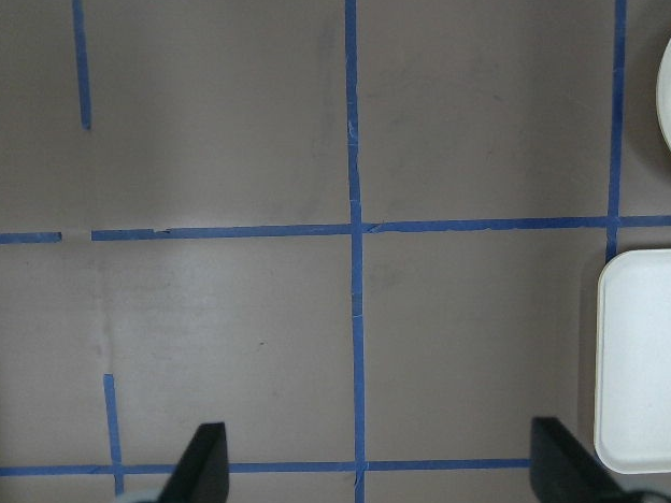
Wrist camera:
Q: Give me the direct distance from the surface at (408,368) to the surface at (496,349). Tell me briefly.
A: Roughly 3.4 in in a straight line.
Q: Where along the depth axis is the surface at (496,349), counting from the camera? Answer in a sentence.
A: I'd say 19.2 in.
Q: Report the depth value at the surface at (288,287). Tell me briefly.
A: Roughly 19.0 in.
Q: What distance separates the surface at (184,418) from the surface at (531,257)? Tell me briefly.
A: Just about 14.8 in.
